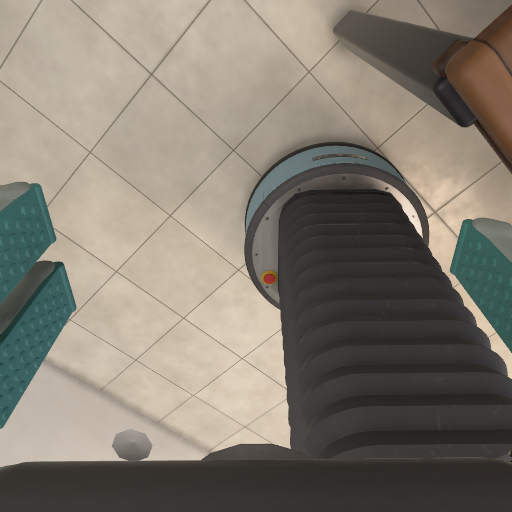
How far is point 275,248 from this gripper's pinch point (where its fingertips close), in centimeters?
103.9

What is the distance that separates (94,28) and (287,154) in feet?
1.98

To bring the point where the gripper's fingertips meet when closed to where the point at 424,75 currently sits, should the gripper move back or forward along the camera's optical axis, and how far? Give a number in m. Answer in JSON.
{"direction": "forward", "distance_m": 0.374}

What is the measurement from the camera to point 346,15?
3.510ft

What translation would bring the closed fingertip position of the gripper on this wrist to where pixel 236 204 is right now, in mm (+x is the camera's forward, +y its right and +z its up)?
(1234, -62, 160)

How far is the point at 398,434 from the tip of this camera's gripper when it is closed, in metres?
0.45

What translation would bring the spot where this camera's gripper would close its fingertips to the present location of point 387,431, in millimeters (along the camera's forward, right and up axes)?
(372, 153, -208)

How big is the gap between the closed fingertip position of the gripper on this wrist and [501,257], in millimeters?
66

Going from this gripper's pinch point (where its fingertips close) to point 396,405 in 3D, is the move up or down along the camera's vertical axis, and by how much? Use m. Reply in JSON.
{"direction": "down", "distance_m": 0.184}

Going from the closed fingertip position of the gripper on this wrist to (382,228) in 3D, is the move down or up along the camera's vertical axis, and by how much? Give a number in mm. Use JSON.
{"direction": "up", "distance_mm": 55}

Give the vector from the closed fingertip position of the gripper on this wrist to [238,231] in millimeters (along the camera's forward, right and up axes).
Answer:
(1286, -58, 78)

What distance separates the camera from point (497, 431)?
502 millimetres

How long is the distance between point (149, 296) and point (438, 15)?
1.22 m

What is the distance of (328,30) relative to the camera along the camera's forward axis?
1.11m

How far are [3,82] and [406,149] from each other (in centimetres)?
114.4

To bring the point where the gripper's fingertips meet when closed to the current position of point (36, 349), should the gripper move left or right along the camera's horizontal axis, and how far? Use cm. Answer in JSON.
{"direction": "left", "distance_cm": 6.0}

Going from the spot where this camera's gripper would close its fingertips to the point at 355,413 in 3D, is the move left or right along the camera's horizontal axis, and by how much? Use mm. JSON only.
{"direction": "right", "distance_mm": 119}

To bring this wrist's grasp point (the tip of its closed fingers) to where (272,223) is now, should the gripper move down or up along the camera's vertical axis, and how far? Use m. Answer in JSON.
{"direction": "up", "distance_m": 0.082}

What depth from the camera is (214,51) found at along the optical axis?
113.5cm

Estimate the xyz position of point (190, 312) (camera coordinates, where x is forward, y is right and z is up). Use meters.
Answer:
(1.598, -0.242, -0.209)
